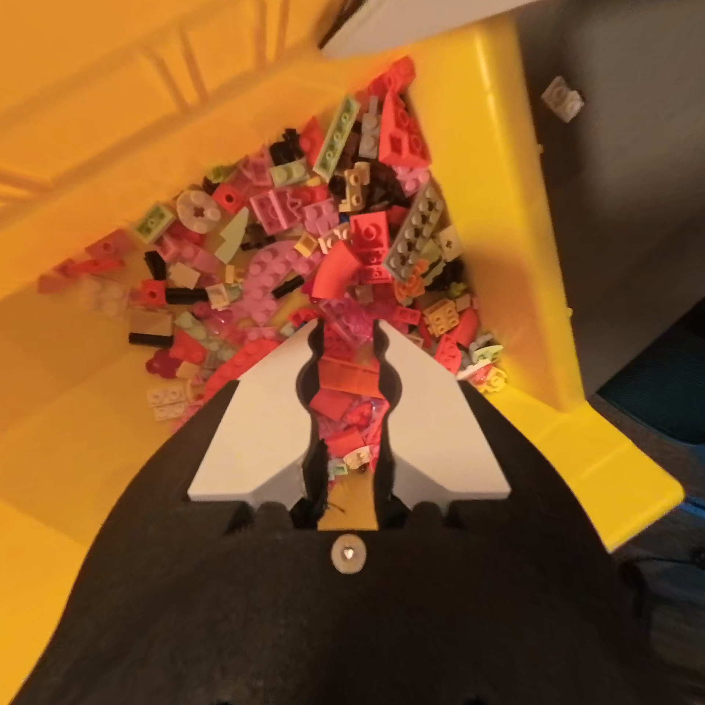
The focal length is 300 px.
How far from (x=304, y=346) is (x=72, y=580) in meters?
0.177

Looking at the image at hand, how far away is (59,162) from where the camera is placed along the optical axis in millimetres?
70

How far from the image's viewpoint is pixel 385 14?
70mm

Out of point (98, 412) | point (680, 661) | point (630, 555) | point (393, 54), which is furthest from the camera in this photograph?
point (680, 661)

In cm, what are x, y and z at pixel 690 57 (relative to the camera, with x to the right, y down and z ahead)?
(13.6, -11.9, 11.9)

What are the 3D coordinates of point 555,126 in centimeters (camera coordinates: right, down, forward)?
(9.2, -10.3, 13.5)

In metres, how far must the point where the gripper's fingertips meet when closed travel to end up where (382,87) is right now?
0.102

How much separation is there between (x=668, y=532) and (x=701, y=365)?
1770 mm

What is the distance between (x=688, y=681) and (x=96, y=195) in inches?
152.21

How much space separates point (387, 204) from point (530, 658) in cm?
15.2

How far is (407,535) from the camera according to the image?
0.053 m

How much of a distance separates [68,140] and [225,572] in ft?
0.309

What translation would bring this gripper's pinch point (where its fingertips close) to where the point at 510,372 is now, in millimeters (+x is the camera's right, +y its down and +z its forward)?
(101, 28, 37)

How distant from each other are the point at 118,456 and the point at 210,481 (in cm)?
12.5

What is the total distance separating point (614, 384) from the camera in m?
0.291

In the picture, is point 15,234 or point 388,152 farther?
point 388,152

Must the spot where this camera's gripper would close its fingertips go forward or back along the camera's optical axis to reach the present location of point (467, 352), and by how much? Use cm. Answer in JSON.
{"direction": "forward", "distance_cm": 3.4}

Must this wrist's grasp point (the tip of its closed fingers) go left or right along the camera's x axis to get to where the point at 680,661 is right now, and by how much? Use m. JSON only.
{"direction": "right", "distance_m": 2.215}

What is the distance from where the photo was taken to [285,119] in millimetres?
115

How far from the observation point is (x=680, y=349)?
0.260 metres

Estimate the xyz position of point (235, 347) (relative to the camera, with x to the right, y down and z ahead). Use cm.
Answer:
(-5.8, -0.3, 14.7)

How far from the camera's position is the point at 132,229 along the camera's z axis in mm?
119

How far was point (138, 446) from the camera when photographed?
15.2 cm

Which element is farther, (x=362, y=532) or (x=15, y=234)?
(x=15, y=234)

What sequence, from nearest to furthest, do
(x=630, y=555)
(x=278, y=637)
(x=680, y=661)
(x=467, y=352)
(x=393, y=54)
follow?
(x=278, y=637) → (x=393, y=54) → (x=467, y=352) → (x=630, y=555) → (x=680, y=661)

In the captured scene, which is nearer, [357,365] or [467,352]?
[357,365]

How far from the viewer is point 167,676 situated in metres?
0.038
